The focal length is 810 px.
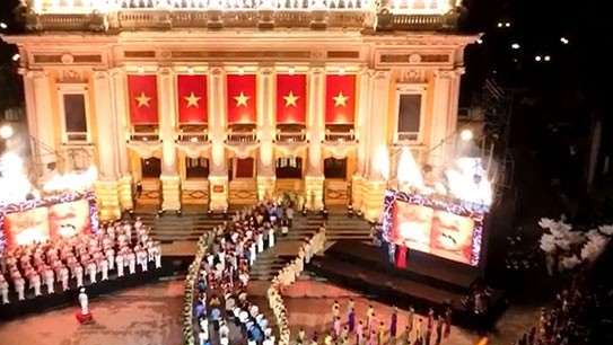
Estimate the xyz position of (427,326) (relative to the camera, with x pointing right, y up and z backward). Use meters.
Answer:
(4.50, -5.76, -30.33)

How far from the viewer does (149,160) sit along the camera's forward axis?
129ft

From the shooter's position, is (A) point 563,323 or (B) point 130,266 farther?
(B) point 130,266

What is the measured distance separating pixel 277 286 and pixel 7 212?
36.9 feet

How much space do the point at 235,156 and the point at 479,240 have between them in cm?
1250

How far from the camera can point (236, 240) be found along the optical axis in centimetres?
3380

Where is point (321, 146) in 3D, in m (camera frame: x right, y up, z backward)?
(0.68, 1.25, -38.26)

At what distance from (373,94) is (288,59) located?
4.18m

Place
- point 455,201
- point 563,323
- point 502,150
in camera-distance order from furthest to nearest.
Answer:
point 502,150, point 455,201, point 563,323

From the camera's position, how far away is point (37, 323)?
99.2 ft

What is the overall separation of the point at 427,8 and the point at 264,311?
15433mm

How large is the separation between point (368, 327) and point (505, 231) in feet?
25.2

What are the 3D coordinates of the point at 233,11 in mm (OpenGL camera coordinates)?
(-3275, 7162, -36060)

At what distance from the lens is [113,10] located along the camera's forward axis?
35615 millimetres

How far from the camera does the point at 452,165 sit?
37.6m

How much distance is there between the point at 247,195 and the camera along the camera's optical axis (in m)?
39.4

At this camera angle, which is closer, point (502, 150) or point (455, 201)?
point (455, 201)

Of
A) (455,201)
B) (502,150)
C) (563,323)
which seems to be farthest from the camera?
(502,150)

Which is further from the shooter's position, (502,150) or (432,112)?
(502,150)

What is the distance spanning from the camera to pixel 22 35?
114 ft

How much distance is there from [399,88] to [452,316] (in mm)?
11389

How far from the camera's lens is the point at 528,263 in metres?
34.8

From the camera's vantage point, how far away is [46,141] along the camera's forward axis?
36.8 metres
